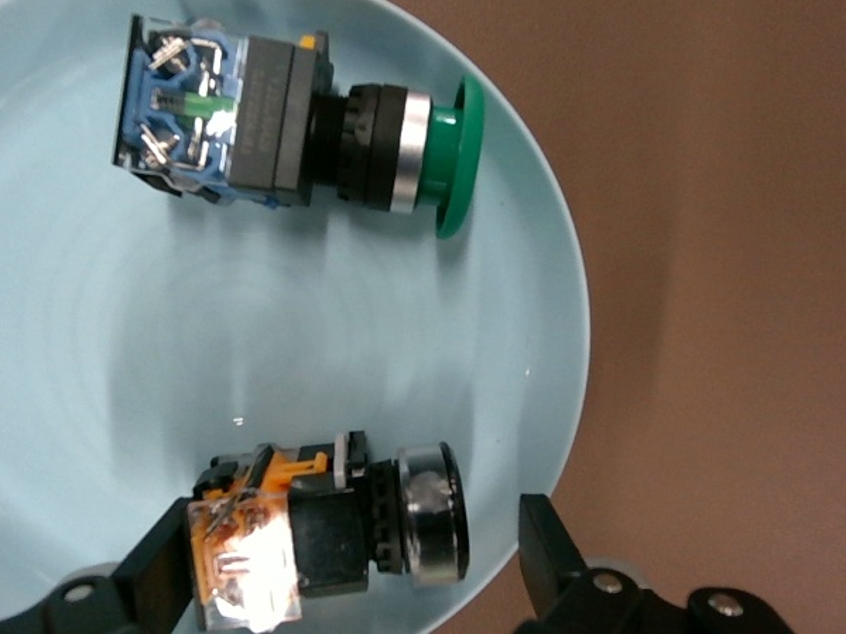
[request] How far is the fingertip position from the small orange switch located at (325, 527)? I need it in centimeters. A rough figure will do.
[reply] The small orange switch located at (325, 527) lies roughly 4 centimetres from the fingertips.
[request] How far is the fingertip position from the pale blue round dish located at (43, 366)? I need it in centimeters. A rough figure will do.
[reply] The pale blue round dish located at (43, 366) lies roughly 10 centimetres from the fingertips.
